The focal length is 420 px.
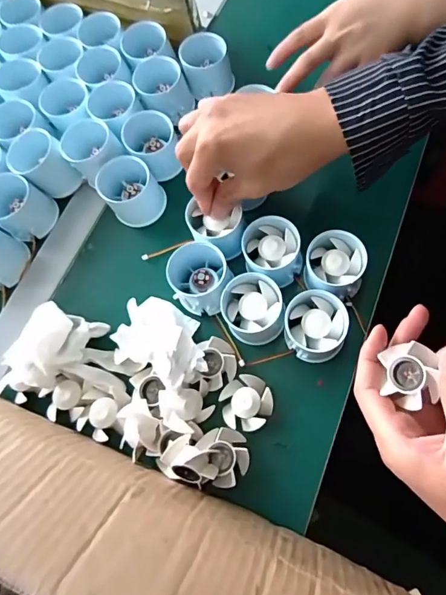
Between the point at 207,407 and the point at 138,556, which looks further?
the point at 207,407

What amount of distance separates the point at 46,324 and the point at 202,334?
131mm

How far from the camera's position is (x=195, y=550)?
28.7 cm

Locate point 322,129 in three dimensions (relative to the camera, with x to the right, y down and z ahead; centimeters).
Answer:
(7.2, -12.1, 28.0)

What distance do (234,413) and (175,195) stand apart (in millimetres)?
237

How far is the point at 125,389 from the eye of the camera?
0.393 metres

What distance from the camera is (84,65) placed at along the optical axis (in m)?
0.467

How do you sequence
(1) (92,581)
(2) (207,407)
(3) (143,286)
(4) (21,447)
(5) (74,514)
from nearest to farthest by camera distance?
(1) (92,581) → (5) (74,514) → (4) (21,447) → (2) (207,407) → (3) (143,286)

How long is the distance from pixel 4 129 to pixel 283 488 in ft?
1.520

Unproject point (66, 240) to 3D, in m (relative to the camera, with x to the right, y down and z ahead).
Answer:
(-0.161, -0.063, 0.461)

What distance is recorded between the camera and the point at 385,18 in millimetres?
331

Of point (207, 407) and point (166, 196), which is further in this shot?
point (166, 196)

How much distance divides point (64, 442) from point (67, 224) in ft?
0.743

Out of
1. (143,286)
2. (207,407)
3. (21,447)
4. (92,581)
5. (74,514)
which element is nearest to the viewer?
(92,581)

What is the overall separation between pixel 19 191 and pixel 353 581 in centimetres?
45.1

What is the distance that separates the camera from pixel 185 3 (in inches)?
16.52

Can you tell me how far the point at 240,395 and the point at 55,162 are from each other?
29.7 cm

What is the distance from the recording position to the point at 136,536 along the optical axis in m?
0.288

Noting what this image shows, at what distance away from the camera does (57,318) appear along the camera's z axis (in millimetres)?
383

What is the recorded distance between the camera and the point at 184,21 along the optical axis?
442 millimetres

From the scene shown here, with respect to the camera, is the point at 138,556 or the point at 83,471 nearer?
the point at 138,556

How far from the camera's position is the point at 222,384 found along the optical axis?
375 millimetres

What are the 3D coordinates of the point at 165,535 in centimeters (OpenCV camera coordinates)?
(-3.3, 14.8, 29.1)
